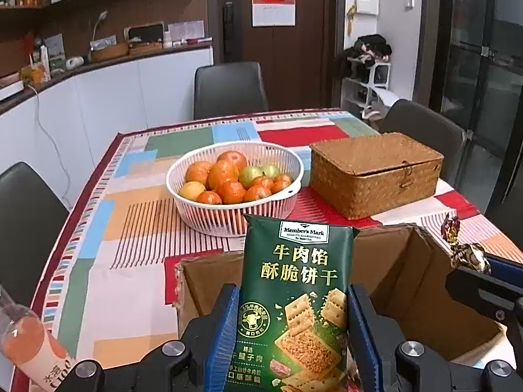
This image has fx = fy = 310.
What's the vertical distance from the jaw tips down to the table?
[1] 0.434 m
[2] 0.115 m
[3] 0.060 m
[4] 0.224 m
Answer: 4
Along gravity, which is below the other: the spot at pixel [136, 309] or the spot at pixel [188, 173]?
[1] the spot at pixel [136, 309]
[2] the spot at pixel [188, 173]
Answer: 1
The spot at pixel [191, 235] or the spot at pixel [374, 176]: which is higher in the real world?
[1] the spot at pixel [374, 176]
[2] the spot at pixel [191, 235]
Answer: 1
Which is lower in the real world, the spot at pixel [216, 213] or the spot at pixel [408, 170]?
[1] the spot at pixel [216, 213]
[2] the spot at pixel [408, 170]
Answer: 1
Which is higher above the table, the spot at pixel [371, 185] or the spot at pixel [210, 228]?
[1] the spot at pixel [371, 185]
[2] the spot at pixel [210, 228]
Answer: 1
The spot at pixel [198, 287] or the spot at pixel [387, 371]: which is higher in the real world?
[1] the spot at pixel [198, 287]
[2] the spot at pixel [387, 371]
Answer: 2
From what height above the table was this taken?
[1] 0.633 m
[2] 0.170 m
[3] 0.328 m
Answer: 3
